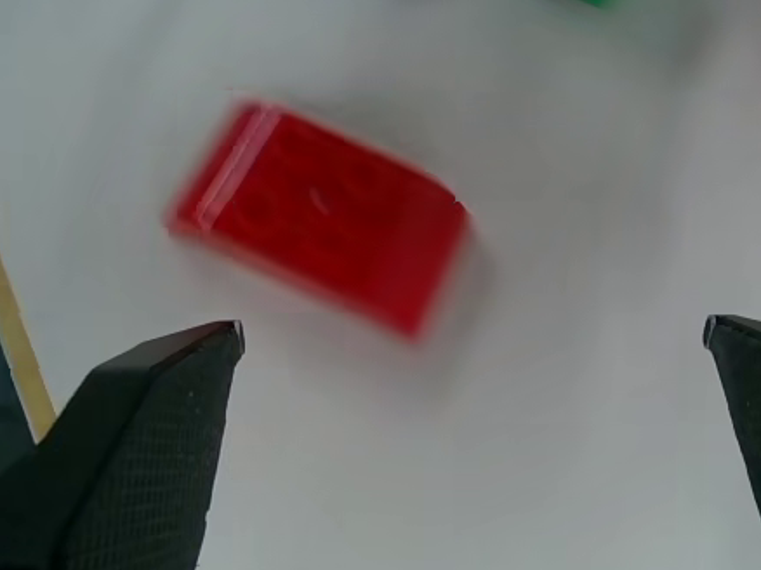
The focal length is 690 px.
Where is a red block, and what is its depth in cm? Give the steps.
Location: (291, 197)
Endpoints: (207, 160), (447, 269)
Size in pixels = sqrt((447 - 207)**2 + (269 - 160)**2) = 264 px
True size ~ 6.1 cm
Distance from the camera = focal length * true size / size in pixels = 690 * 6.1 / 264 = 15.9 cm
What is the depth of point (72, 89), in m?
0.176
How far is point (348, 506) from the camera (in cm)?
14.9
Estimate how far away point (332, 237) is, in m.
0.150
